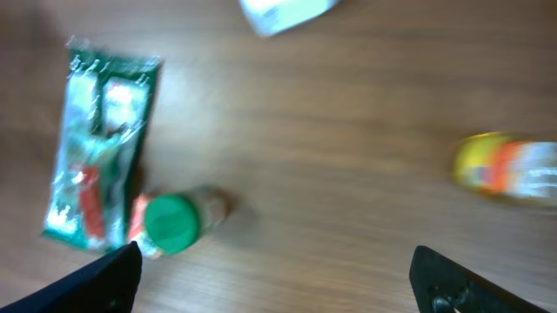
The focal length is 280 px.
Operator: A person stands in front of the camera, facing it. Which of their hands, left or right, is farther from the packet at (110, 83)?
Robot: Left.
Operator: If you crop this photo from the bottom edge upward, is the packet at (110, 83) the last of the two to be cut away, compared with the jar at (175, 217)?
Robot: Yes.
